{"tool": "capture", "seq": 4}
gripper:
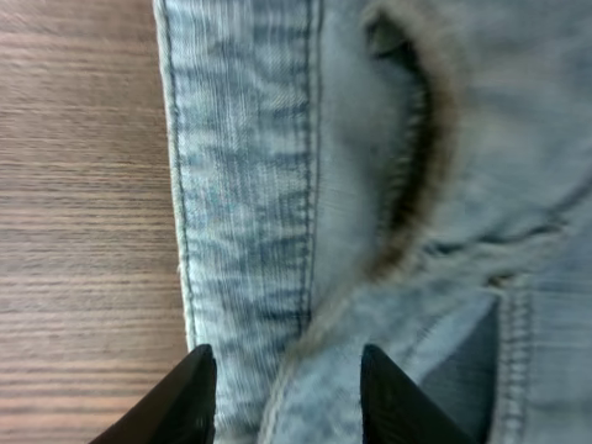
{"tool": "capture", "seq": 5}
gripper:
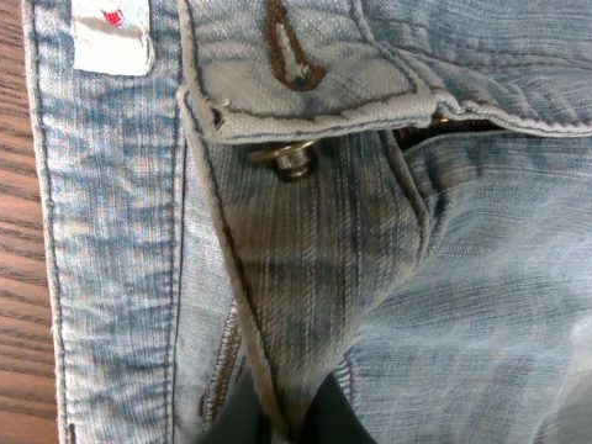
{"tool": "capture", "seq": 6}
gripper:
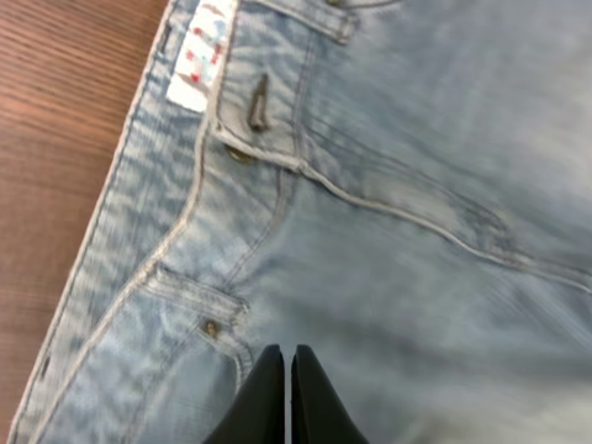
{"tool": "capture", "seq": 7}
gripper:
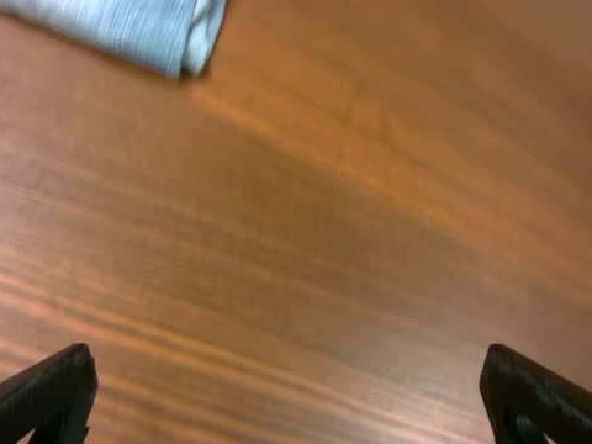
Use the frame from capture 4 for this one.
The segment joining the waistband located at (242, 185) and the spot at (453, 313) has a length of 8.6 cm.
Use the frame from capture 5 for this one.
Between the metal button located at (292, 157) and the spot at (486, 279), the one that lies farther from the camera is the spot at (486, 279).
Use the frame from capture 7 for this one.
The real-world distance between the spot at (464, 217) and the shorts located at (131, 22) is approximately 28.0 cm.
